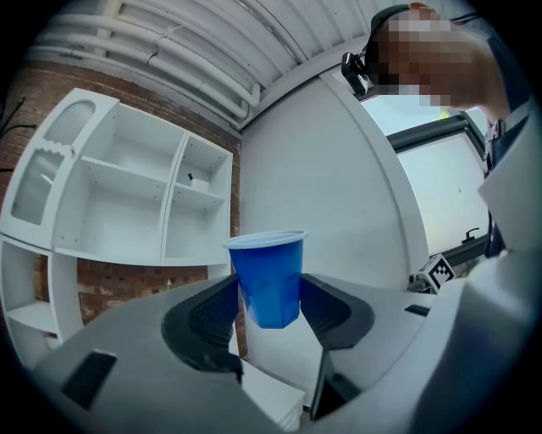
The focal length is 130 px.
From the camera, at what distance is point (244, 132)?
138.5cm

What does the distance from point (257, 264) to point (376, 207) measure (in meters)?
0.655

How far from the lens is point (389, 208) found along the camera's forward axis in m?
0.461

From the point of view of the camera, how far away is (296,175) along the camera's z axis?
81.5cm

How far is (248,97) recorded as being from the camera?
2.826 feet

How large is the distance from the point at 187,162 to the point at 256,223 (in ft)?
2.144

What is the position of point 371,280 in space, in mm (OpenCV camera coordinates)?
(457, 296, 456)

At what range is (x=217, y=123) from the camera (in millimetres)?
1131

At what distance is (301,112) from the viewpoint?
88.0cm

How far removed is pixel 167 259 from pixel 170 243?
0.256 m

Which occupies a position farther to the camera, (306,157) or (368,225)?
(306,157)

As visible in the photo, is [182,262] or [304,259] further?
[304,259]

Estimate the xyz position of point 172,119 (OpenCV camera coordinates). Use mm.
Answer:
(-807, -781, 741)

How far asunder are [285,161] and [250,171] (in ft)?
1.271

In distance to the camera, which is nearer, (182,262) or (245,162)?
(182,262)

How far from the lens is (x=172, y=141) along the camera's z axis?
1.826ft

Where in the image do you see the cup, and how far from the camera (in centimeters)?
(269, 275), 9.7 centimeters

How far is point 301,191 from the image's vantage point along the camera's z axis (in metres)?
0.776
